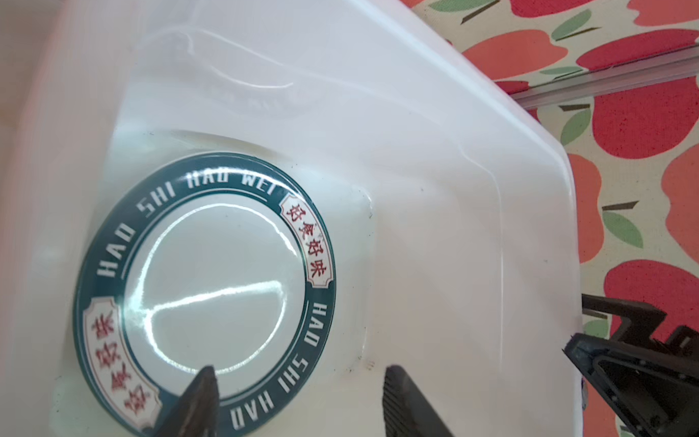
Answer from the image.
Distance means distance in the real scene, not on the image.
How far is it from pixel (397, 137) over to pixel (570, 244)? 15.0 centimetres.
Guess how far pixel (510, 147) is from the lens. 27.2 centimetres.
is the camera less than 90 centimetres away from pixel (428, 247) Yes.
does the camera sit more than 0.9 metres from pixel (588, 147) No.
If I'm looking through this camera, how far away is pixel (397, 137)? 26.3 centimetres.
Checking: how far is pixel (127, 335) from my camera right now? 20.0 centimetres.
